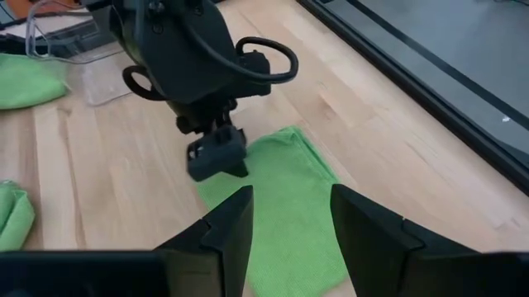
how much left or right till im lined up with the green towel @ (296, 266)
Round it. That's 2cm to the right.
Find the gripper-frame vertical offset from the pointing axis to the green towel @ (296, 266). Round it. Shift 17cm down.
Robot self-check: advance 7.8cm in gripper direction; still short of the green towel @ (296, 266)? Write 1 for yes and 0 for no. 1
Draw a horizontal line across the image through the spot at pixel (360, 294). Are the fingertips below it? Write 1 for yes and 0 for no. 0.
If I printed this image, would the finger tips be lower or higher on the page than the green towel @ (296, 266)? In the image, the finger tips appear higher than the green towel @ (296, 266).
